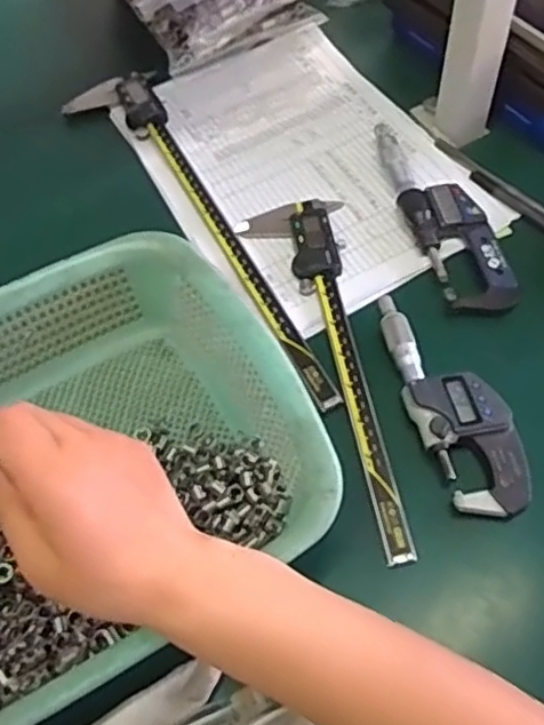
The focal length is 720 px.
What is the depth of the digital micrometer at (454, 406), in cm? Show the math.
Edge pixels: (390, 297), (504, 519)
True size ≈ 16.1 cm
Size in the image = √((504 - 390)² + (519 - 297)²) = 250 px
Depth = focal length · true size / size in the image = 720 · 16.1 / 250 = 46.4 cm
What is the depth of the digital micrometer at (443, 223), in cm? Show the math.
Edge pixels: (388, 125), (483, 315)
True size ≈ 16.0 cm
Size in the image = √((483 - 388)² + (315 - 125)²) = 212 px
Depth = focal length · true size / size in the image = 720 · 16.0 / 212 = 54.3 cm
